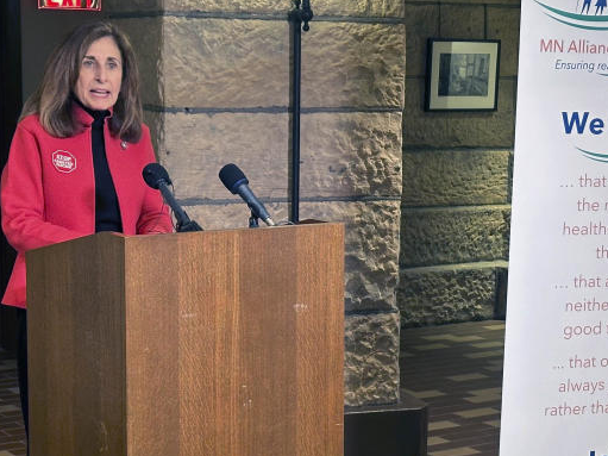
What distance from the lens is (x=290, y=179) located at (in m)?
4.94

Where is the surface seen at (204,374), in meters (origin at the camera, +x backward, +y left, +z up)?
(-3.17, 0.23, -0.34)

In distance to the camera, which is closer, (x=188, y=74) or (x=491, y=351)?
(x=188, y=74)

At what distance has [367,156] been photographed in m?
5.07

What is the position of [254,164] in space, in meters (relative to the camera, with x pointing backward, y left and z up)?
(-4.88, 0.18, 0.22)

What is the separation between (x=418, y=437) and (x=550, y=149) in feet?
6.57

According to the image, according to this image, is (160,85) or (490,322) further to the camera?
(490,322)

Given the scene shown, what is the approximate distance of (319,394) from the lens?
335 cm

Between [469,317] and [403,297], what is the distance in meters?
0.52

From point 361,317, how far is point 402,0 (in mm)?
1176

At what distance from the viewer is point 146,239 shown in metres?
3.04

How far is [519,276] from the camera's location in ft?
11.6

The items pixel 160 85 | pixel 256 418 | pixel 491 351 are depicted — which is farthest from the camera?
pixel 491 351

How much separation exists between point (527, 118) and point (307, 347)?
0.81 m

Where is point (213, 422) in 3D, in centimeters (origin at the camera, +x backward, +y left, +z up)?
(-319, 21, -45)

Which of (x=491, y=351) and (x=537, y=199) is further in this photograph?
(x=491, y=351)

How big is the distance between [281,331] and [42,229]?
0.69 meters

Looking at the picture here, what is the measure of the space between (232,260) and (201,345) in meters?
0.21

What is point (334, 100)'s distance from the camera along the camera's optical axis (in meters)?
4.97

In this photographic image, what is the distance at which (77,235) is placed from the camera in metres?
3.58

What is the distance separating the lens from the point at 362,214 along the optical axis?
5079 mm

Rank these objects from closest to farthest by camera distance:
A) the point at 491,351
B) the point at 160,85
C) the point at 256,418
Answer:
the point at 256,418 → the point at 160,85 → the point at 491,351

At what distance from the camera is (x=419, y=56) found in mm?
7869
